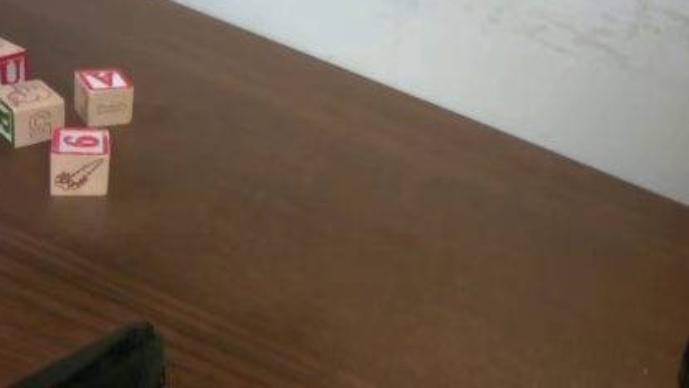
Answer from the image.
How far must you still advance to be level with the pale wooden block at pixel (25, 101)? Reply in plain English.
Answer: Depth-wise, along the approach, the pale wooden block at pixel (25, 101) lies in front of the fingers by 24.4cm.
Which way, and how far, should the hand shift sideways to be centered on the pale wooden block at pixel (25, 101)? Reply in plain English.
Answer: I need to move sideways to line up with the pale wooden block at pixel (25, 101), and the move is 25.0cm left.
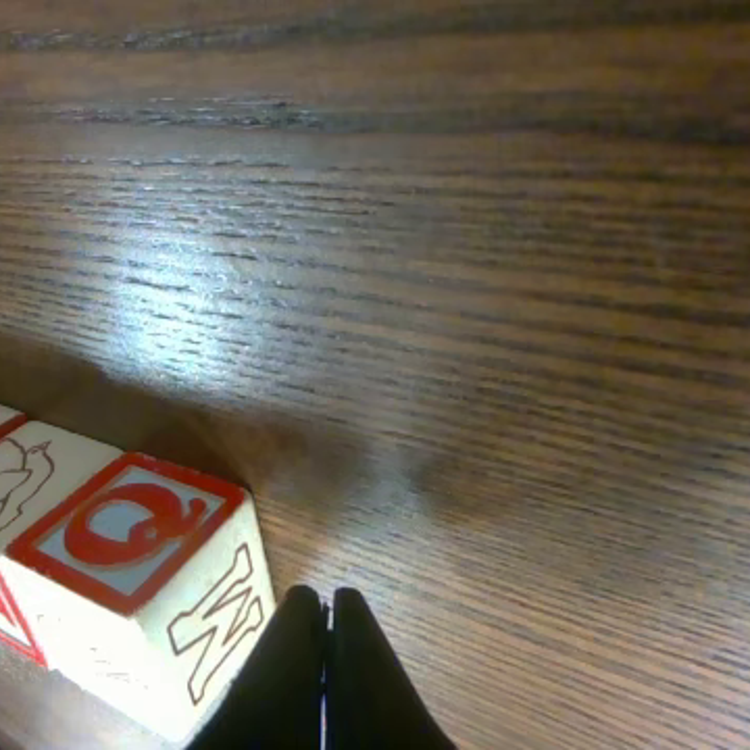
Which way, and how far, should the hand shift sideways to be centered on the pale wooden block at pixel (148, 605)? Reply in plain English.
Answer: I need to move sideways to line up with the pale wooden block at pixel (148, 605), and the move is 2.4cm left.
